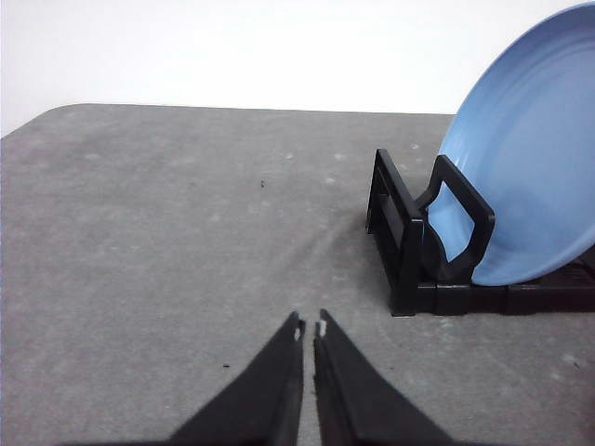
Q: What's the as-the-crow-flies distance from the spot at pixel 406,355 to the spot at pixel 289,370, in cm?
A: Close to 20.0 cm.
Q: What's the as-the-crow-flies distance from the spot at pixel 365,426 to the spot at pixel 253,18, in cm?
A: Close to 67.7 cm.
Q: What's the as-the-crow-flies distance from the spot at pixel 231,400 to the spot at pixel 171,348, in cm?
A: Close to 20.7 cm.
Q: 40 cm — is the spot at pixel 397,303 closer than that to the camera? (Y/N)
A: Y
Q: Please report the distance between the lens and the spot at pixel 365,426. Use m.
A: 0.071 m.
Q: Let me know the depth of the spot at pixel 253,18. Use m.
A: About 0.645 m.
